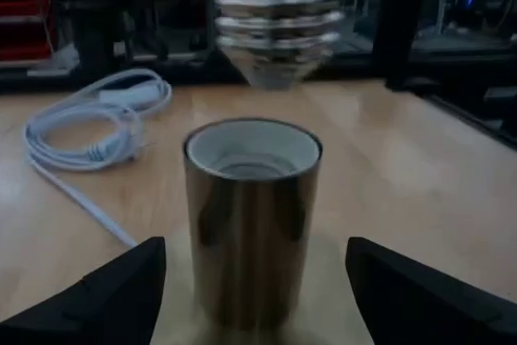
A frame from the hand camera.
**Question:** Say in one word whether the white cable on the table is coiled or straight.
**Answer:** Coiled

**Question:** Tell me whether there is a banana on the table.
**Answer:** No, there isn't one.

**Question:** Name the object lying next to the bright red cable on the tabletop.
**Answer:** The cable on the tabletop is white, not red.

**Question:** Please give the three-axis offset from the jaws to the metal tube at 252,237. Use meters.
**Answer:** Left by 0.001 metres, then up by 0.006 metres, then back by 0.001 metres.

